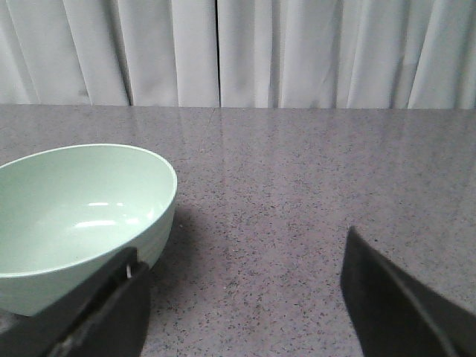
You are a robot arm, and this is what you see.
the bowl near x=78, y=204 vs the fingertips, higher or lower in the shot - higher
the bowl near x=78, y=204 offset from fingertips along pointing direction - 27.9 cm
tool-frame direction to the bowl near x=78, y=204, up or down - down
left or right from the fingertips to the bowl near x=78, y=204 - left
